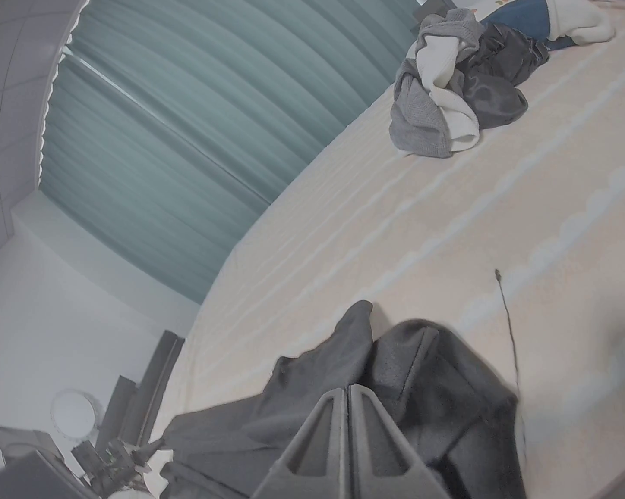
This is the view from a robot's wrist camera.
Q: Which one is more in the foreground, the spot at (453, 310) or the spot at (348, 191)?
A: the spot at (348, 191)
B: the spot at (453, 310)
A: B
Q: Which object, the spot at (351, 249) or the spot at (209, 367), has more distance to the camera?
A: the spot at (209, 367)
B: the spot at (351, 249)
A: A
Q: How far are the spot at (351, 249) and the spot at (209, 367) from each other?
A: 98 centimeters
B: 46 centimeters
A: B
